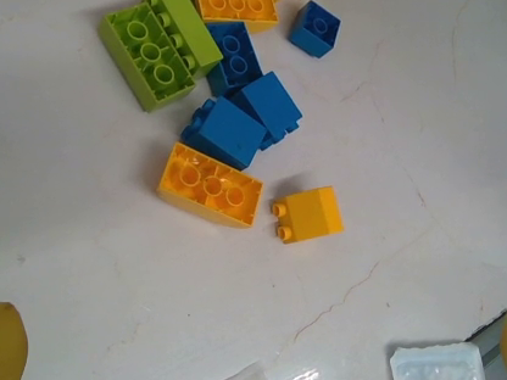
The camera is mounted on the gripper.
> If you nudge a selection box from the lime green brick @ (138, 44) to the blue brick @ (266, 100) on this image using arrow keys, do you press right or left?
right
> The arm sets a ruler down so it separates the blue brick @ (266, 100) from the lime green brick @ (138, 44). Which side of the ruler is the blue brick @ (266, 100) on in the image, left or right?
right
